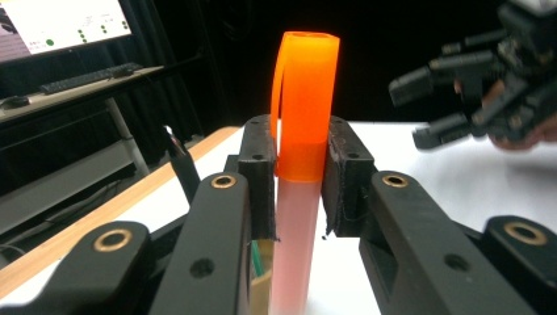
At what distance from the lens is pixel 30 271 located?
339 millimetres

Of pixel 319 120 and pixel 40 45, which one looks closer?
pixel 319 120

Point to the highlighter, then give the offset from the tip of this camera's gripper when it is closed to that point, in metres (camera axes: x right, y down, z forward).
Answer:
[302,99], offset (0.003, -0.015, -0.015)

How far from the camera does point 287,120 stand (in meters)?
0.096

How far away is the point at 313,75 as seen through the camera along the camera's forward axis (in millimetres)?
90

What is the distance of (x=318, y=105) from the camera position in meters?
0.093

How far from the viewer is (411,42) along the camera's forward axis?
95.4 cm

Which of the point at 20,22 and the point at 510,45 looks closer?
the point at 510,45

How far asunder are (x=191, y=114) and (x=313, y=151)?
8.040 feet

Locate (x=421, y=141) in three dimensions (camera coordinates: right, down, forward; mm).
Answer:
(117, -14, 235)

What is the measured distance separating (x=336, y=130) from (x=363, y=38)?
107.3cm

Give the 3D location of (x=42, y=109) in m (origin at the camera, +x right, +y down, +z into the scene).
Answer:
(-0.770, -0.158, 0.921)

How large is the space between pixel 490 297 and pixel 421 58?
1076mm

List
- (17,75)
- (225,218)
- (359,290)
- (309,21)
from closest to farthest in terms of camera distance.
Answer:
1. (225,218)
2. (359,290)
3. (309,21)
4. (17,75)

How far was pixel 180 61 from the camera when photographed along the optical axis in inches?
52.58

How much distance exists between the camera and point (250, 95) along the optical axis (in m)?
1.480

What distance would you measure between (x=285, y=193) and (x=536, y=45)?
23.8 centimetres

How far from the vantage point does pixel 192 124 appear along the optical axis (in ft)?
7.947
